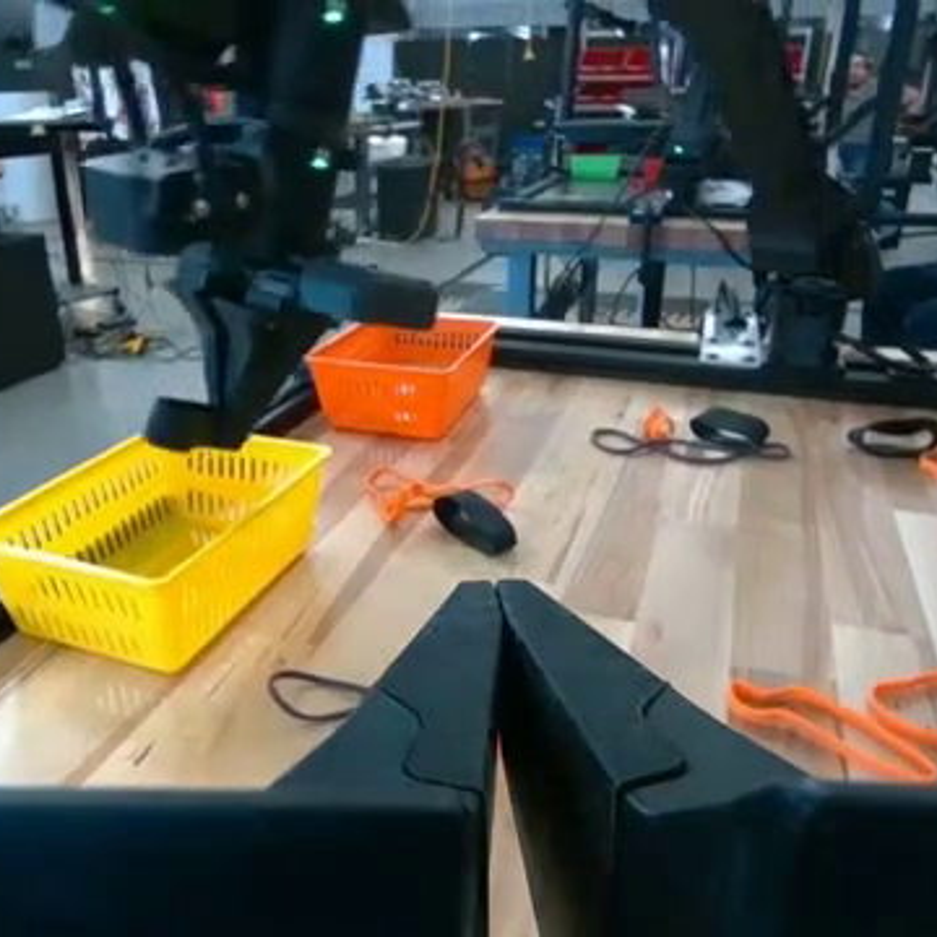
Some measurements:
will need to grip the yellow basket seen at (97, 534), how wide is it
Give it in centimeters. about 16.4 cm
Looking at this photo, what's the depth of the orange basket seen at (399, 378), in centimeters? about 60.4 cm
